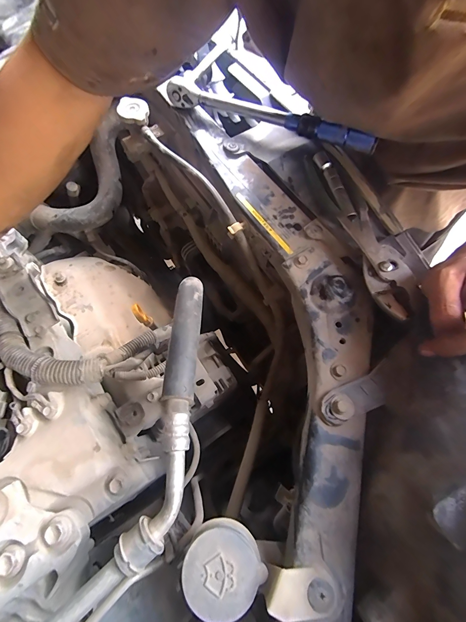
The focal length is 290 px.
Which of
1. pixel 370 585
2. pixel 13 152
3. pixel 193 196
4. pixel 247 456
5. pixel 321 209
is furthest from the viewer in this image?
pixel 193 196

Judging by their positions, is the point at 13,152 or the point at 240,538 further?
the point at 13,152

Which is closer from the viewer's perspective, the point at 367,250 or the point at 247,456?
the point at 367,250

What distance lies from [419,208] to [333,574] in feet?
1.491

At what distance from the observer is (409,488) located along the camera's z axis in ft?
0.712

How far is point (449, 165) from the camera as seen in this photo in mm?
298

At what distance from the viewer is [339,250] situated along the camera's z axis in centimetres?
33.7

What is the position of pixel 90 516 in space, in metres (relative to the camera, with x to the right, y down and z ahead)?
(-0.139, 0.201, 0.287)

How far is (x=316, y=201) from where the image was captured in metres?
0.354

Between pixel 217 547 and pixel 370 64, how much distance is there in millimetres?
386

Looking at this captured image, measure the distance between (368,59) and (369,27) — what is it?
0.064 ft

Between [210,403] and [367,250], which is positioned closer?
[367,250]

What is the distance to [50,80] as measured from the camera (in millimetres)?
248

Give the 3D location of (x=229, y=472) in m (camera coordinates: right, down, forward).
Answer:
(-0.006, 0.267, 0.483)

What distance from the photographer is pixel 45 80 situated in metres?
0.246

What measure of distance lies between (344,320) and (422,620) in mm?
224

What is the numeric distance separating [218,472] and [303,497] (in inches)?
11.08

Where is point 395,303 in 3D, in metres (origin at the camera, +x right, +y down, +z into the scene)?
(0.155, -0.007, 0.280)

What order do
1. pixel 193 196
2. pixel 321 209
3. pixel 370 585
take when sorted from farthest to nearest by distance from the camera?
1. pixel 193 196
2. pixel 321 209
3. pixel 370 585

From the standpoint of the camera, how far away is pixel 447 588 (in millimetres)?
184

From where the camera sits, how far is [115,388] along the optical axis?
358mm

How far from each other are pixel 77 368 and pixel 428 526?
13.57 inches

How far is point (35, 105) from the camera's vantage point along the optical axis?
25.3 centimetres
